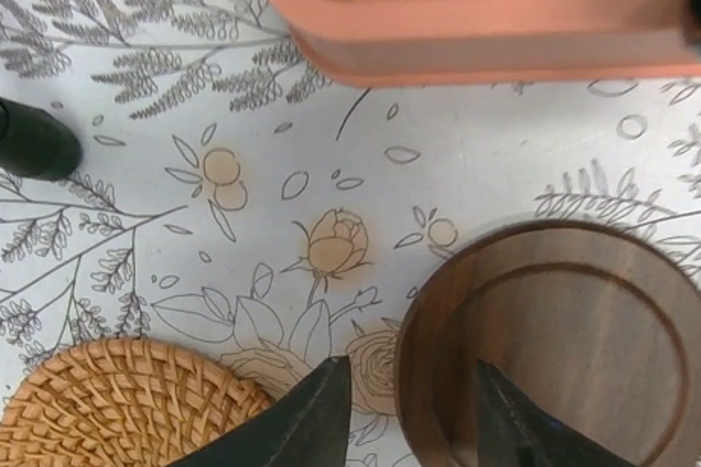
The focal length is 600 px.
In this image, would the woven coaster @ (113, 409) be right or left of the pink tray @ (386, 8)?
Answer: Left
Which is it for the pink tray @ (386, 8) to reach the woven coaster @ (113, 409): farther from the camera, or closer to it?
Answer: Farther
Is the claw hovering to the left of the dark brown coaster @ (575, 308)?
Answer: Yes
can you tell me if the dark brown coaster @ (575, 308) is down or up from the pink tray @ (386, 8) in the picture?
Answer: Down
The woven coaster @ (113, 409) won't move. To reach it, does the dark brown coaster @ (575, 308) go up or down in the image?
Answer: Down
